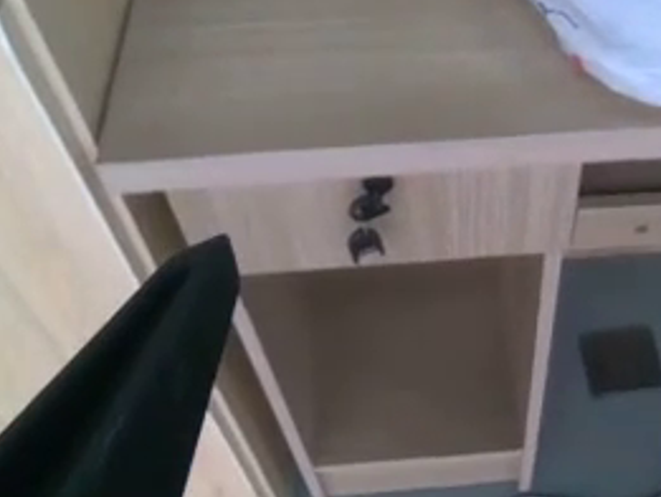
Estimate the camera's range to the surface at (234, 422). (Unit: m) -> It's roughly 0.881 metres from the lens.
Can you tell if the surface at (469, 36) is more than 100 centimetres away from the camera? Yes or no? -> no
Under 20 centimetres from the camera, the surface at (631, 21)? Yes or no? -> no
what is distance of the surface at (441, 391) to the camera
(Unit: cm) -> The depth is 104.9 centimetres.
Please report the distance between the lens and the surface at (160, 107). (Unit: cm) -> 59.9 centimetres or so.
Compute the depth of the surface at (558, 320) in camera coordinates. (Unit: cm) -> About 123.0 centimetres.
